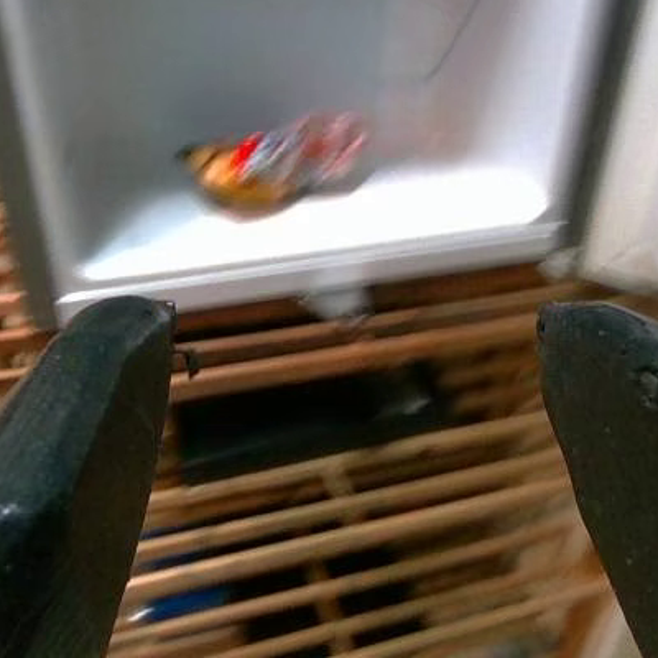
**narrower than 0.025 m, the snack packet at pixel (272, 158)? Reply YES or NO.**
NO

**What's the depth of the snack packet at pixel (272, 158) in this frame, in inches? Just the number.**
18.7

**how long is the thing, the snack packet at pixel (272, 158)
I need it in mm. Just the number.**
134

